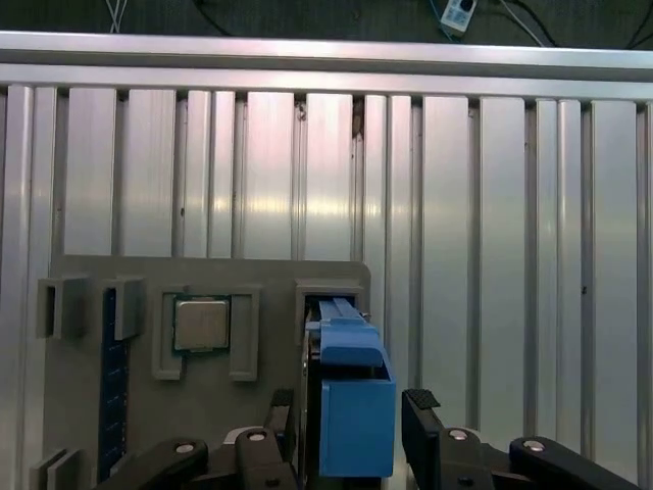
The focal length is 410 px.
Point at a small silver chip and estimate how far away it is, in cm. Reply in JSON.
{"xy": [200, 316], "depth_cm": 25.1}
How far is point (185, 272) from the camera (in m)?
0.26
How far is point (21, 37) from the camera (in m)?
0.27
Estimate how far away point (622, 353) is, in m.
0.28
